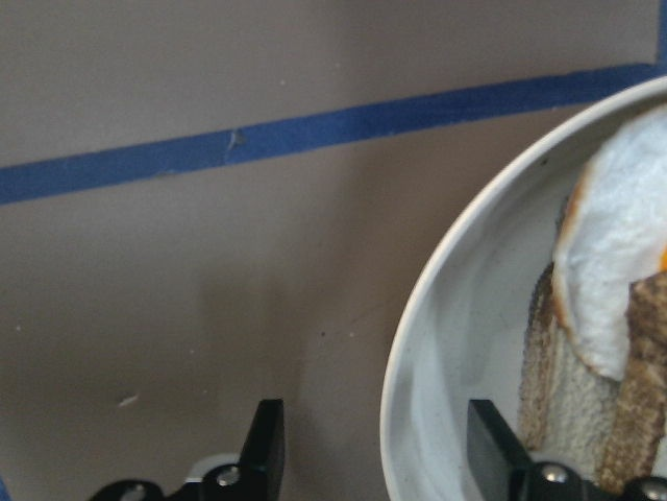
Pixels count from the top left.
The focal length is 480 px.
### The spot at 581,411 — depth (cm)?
16.1

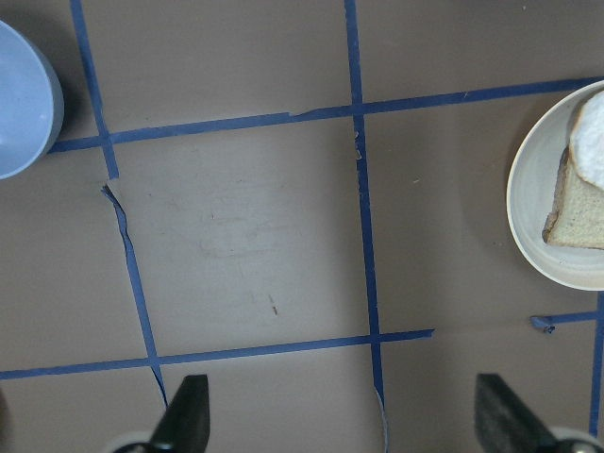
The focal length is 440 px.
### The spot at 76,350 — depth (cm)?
47.1

